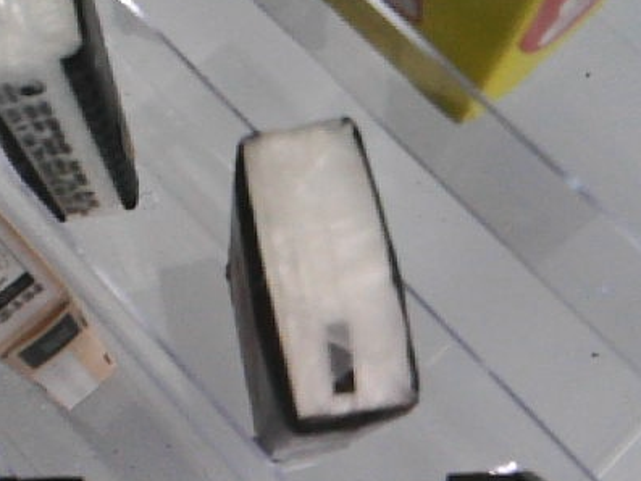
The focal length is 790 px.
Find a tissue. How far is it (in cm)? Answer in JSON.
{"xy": [320, 281], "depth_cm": 13.7}
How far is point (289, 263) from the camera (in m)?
0.14
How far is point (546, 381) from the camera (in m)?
0.29
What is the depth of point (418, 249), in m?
0.30
